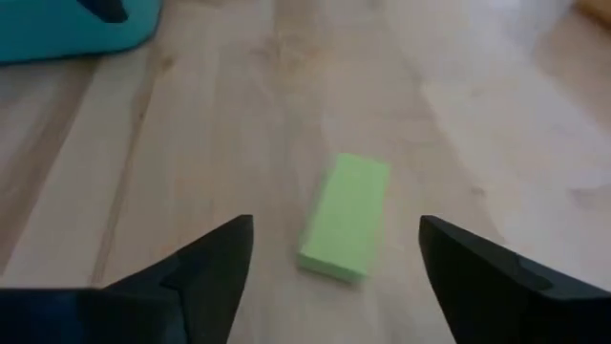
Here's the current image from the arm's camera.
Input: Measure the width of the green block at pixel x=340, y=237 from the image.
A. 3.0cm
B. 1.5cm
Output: A. 3.0cm
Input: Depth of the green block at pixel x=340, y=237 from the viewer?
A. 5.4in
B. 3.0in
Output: A. 5.4in
